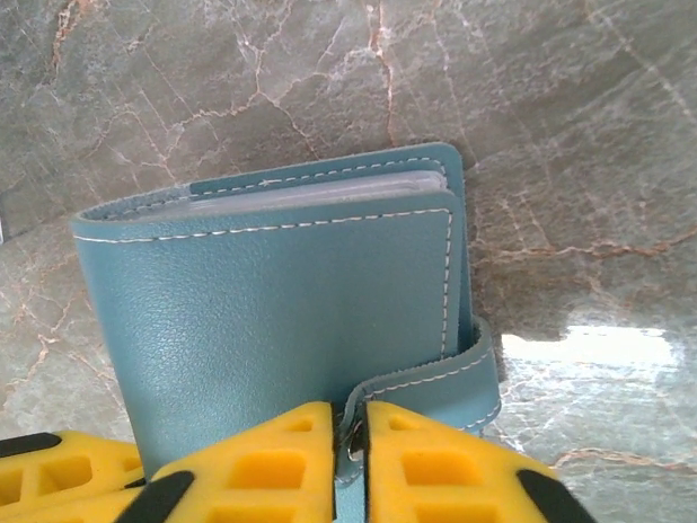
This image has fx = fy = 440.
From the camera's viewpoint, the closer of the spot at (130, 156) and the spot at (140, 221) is the spot at (140, 221).
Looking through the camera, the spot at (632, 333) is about 3.7 inches away.
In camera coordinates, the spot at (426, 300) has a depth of 3.5 inches.
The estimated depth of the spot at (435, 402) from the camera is 3.7 inches.
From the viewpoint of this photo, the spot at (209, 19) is 4.2 inches away.
